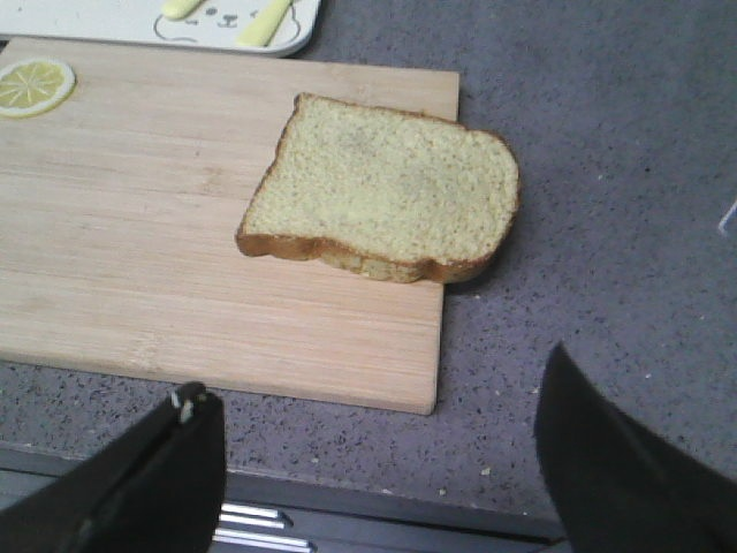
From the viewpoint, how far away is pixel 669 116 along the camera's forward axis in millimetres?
386

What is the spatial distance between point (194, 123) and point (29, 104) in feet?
0.363

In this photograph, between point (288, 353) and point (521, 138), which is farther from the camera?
point (521, 138)

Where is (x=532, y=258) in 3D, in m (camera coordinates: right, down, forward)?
(0.096, -0.003, 0.326)

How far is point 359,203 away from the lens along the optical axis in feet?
1.014

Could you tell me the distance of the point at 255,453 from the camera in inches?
10.63

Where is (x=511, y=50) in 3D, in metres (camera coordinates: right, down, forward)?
(0.110, -0.160, 0.429)

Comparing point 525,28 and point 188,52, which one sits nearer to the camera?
point 188,52

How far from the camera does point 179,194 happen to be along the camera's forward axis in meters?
0.336

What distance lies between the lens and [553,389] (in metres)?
0.104

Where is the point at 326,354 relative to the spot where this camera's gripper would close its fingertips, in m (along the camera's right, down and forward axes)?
(-0.022, 0.013, 0.163)

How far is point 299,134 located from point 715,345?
0.253 meters

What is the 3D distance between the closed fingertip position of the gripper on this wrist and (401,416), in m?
0.167

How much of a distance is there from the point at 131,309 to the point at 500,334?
7.59 inches

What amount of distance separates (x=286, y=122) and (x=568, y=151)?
0.604 ft

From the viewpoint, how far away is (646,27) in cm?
44.2

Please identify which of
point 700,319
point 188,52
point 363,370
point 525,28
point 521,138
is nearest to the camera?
point 363,370

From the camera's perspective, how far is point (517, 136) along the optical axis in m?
0.379

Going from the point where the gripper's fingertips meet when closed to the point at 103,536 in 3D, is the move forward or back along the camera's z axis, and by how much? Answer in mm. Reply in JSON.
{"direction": "back", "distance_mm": 47}

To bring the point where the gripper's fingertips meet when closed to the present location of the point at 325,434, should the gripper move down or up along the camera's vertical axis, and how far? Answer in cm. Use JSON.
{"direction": "down", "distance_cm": 5.1}

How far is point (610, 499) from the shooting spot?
8.4 cm

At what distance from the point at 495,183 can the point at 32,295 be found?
0.255m

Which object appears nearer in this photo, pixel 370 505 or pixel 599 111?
pixel 370 505

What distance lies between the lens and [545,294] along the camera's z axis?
313mm

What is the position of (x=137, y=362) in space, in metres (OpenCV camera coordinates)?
(-0.111, 0.049, 0.279)

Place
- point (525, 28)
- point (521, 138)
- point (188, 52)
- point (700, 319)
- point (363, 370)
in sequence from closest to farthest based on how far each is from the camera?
1. point (363, 370)
2. point (700, 319)
3. point (521, 138)
4. point (188, 52)
5. point (525, 28)

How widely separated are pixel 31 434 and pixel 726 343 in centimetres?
35.0
